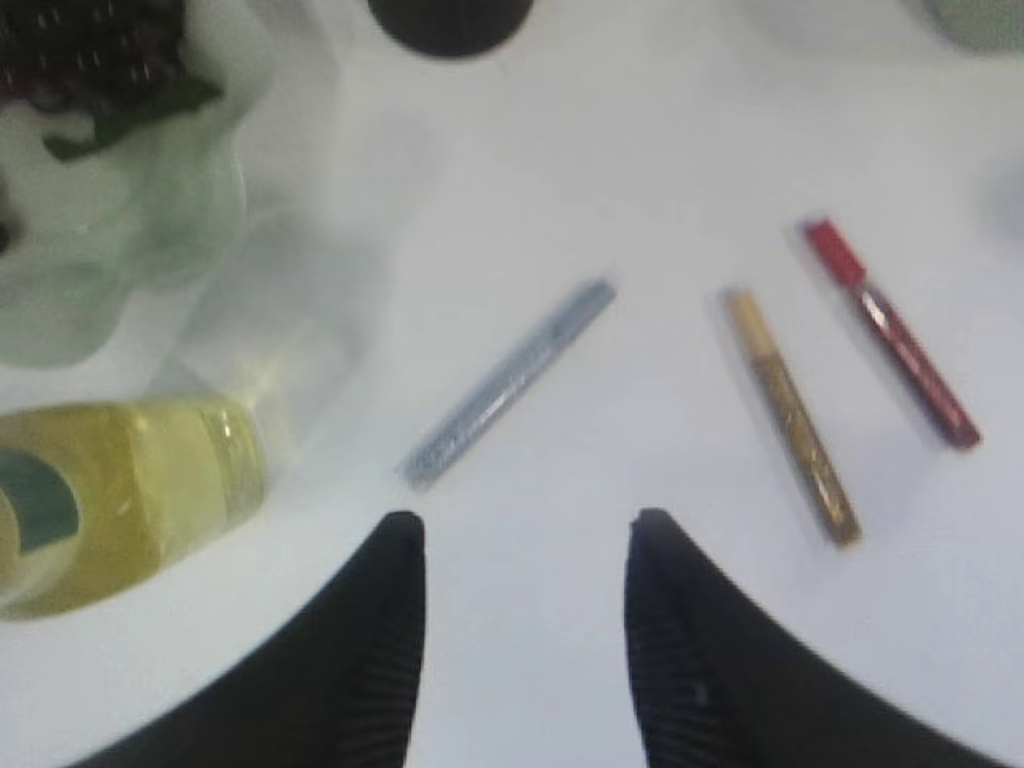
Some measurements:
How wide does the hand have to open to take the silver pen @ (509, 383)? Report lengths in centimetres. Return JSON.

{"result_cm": 1.8}

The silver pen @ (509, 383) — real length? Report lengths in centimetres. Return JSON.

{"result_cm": 12.9}

